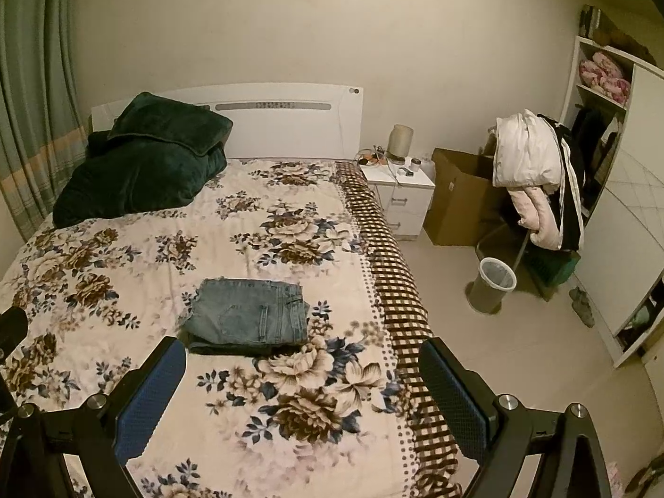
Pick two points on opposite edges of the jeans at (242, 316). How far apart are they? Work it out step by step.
Physical span ≈ 29.5 cm
Endpoints: (191, 314), (305, 320)
Span in the image = sqrt((305 - 191)^2 + (320 - 314)^2) = 114 px
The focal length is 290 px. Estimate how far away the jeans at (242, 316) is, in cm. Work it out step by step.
Distance = focal length * physical span / span in the image = 290 * 29.5 / 114 = 75.0 cm
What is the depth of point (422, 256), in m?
1.827
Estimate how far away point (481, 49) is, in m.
1.321
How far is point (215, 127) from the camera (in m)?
1.436
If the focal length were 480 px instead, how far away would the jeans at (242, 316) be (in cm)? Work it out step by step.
Distance = focal length * physical span / span in the image = 480 * 29.5 / 114 = 124.2 cm
